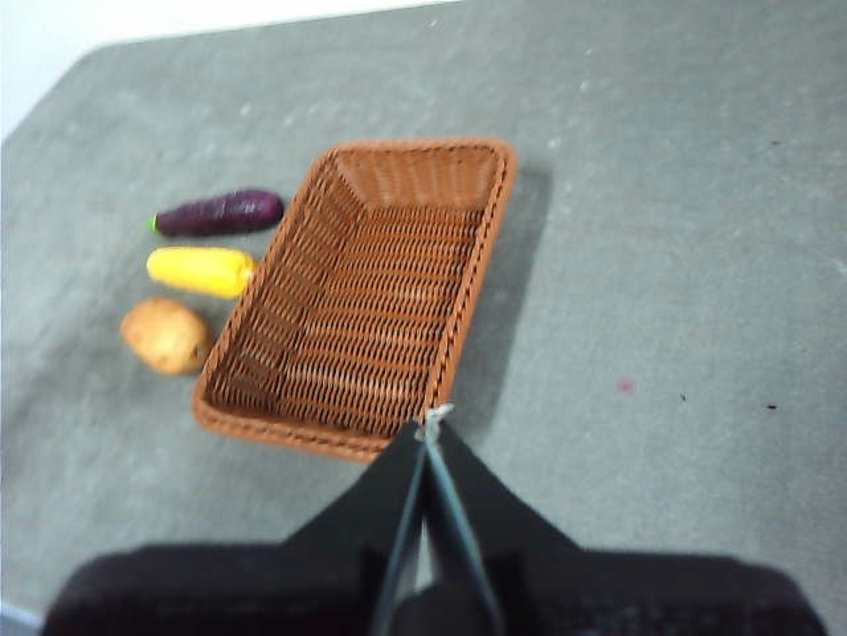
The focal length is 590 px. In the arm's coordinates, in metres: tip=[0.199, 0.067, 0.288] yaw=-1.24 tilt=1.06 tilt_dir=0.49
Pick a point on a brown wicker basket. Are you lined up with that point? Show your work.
Brown wicker basket: pixel (339, 345)
Going straight down, the gripper lands: below the image
Gap right in the image ≈ -0.151 m
Gap up in the image ≈ 0.235 m
Image right, in the arm's axes = (cos(yaw), sin(yaw)) = (cos(-1.24), sin(-1.24)) = (0.325, -0.946)
Image up, in the arm's axes = (-sin(yaw), cos(yaw)) = (0.946, 0.325)
Move = gap right × image right + gap up × image up = -0.151 × (0.325, -0.946) + 0.235 × (0.946, 0.325) = (0.173, 0.219) m
New position = tip + move = (0.199, 0.067) + (0.173, 0.219) = (0.372, 0.286) m
Distance to move = √(0.173² + 0.219²) = 0.279 m
Lined up (within 0.02 m)? 0.279 ≥ 0.02, so no
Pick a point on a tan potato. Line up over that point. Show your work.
Tan potato: pixel (163, 331)
Going straight down, the gripper lands: below the image
Gap right in the image ≈ -0.292 m
Gap up in the image ≈ 0.245 m
Image right, in the arm's axes = (cos(yaw), sin(yaw)) = (cos(-1.24), sin(-1.24)) = (0.325, -0.946)
Image up, in the arm's axes = (-sin(yaw), cos(yaw)) = (0.946, 0.325)
Move = gap right × image right + gap up × image up = -0.292 × (0.325, -0.946) + 0.245 × (0.946, 0.325) = (0.137, 0.356) m
New position = tip + move = (0.199, 0.067) + (0.137, 0.356) = (0.336, 0.423) m
Distance to move = √(0.137² + 0.356²) = 0.381 m
Lined up before the move (within 0.02 m)? 0.381 ≥ 0.02, so no
